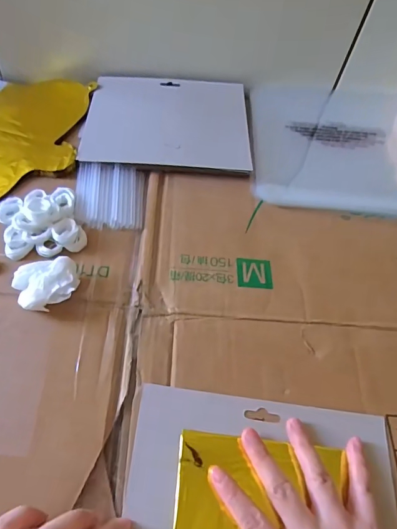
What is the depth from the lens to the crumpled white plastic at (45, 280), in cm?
35.3
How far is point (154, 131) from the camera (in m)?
0.481
